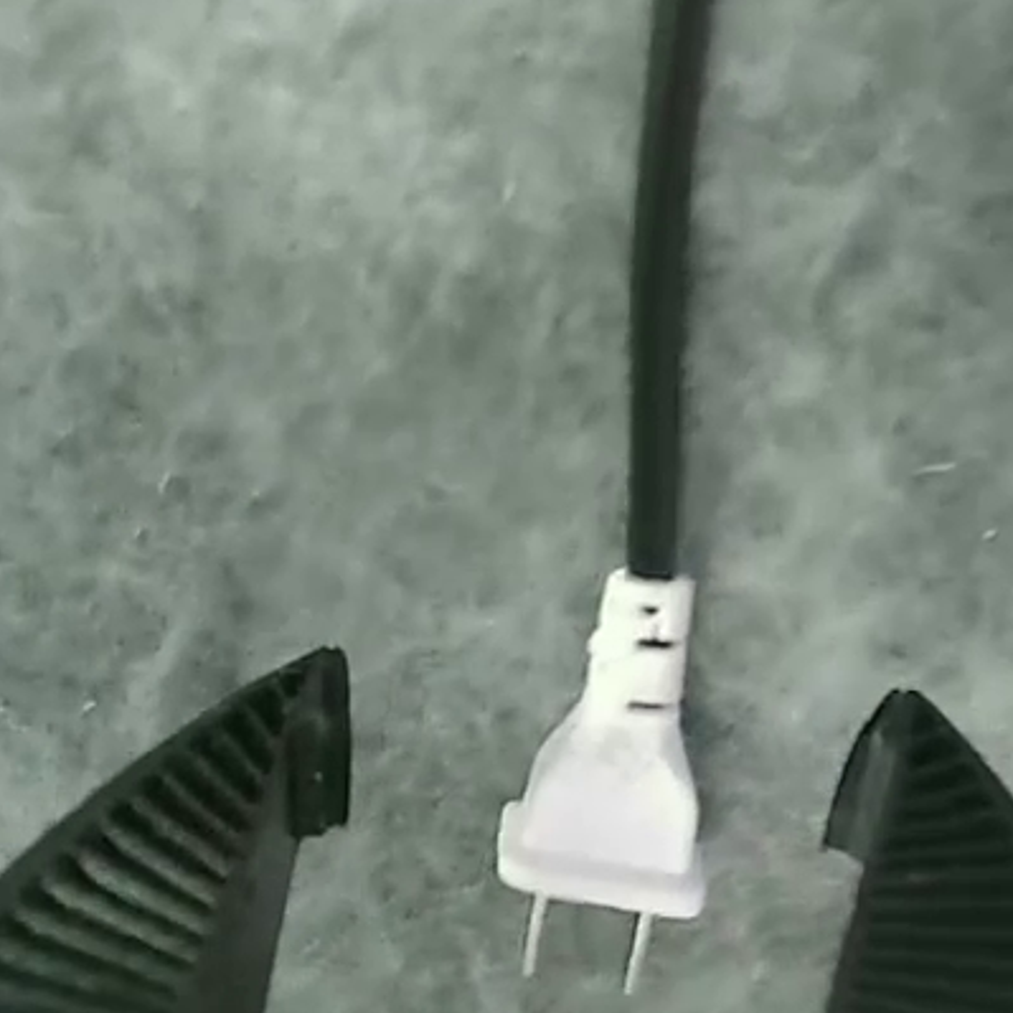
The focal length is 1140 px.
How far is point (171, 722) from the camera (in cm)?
14.8
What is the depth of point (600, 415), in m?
0.127
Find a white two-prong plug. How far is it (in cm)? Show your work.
Position in the image: (600, 831)
Edge pixels: (528, 786), (693, 778)
Size in the image = √((693 − 528)² + (786 − 778)²) = 165 px
Actual size ≈ 1.9 cm
Distance = focal length × actual size / size in the image = 1140 × 1.9 / 165 = 13.1 cm
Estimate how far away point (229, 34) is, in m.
0.122
